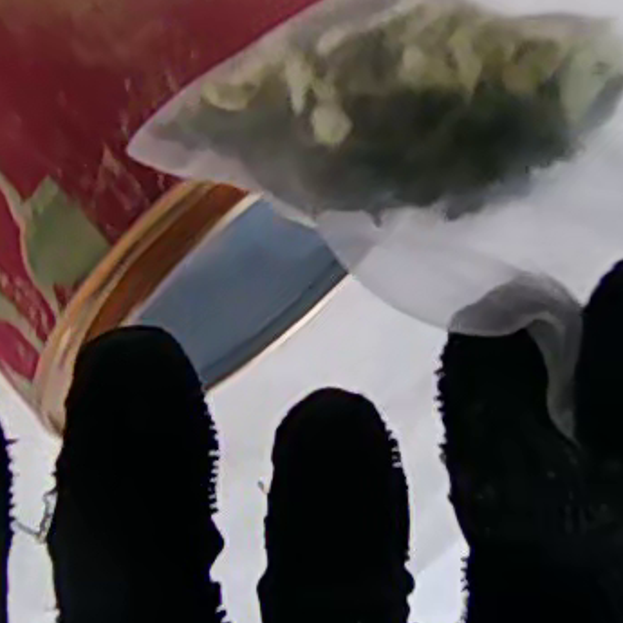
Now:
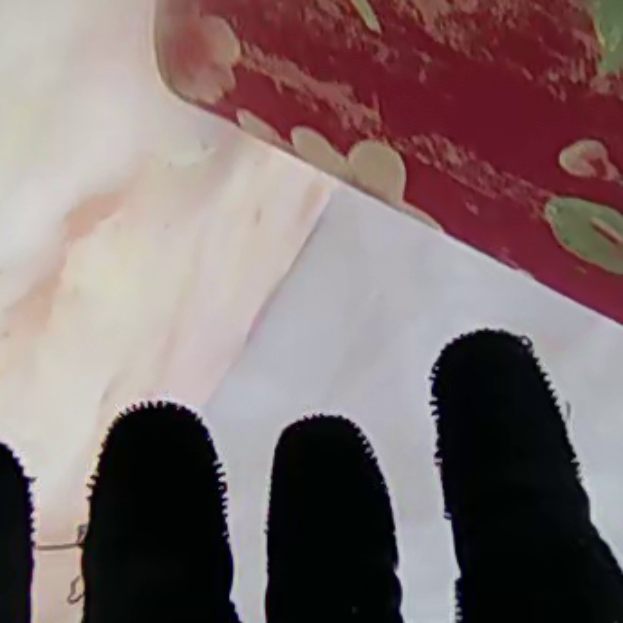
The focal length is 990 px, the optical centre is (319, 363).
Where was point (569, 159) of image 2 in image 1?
out of view
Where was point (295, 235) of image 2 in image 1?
out of view
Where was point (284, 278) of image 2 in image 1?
out of view
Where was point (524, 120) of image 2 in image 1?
out of view
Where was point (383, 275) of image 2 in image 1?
hidden
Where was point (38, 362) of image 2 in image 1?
out of view
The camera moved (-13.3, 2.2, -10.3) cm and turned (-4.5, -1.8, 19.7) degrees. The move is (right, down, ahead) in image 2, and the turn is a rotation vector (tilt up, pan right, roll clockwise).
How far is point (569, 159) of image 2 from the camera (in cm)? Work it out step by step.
In image 1: out of view, so can't triangulate
Depth by eye ≈ 25.3 cm
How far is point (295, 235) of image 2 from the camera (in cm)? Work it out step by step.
In image 1: out of view, so can't triangulate
Depth by eye ≈ 53.8 cm
